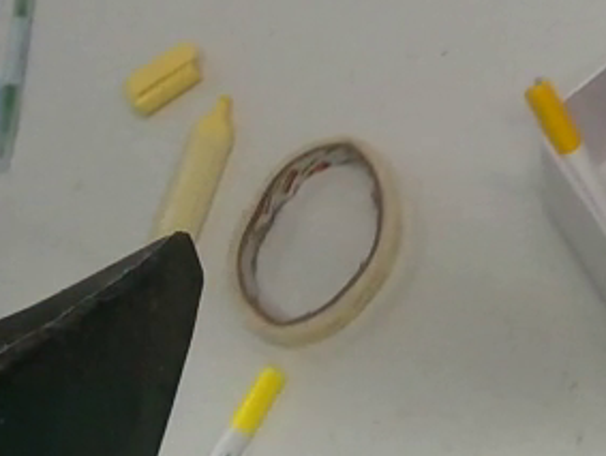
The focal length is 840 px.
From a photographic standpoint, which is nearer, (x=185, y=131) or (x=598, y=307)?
(x=598, y=307)

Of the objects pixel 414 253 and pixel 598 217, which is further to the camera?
pixel 414 253

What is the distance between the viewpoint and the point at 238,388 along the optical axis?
0.404m

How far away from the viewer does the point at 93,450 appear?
0.113 m

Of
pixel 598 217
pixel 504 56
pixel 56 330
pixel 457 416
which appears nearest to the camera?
pixel 56 330

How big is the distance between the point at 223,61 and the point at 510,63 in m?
0.162

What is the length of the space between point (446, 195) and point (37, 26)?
0.916 feet

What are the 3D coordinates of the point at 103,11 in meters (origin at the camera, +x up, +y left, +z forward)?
(0.131, 0.119, 0.521)

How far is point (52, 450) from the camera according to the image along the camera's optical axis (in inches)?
4.03

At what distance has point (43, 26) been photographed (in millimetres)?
528

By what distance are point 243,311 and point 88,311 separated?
29.2 cm

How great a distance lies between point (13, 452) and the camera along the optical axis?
3.69 inches

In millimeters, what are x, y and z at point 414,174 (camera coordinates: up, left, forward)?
(27, -57, 423)

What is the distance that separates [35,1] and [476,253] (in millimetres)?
323

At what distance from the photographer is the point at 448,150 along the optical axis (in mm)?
423

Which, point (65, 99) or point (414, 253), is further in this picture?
point (65, 99)

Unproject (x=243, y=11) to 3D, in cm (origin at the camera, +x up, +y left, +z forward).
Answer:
(12.7, 3.4, 49.4)

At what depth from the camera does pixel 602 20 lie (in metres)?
0.428

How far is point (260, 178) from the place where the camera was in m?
0.446

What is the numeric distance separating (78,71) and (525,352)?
0.304 metres

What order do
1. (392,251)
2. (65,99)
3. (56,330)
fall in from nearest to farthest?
(56,330)
(392,251)
(65,99)

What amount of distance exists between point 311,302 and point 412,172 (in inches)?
3.25

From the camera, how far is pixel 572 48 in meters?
0.426
